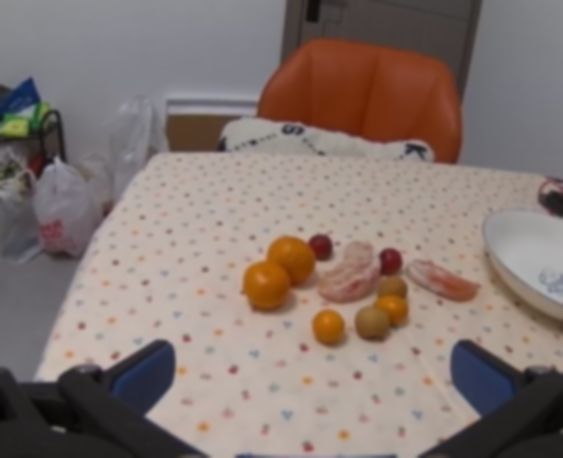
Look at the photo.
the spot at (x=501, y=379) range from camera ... 3.8 in.
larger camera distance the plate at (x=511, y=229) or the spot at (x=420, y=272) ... The plate at (x=511, y=229).
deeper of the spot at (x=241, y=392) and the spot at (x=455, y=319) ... The spot at (x=455, y=319).
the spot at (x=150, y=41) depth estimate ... 63.7 in.
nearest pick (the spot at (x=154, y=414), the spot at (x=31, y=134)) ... The spot at (x=154, y=414).
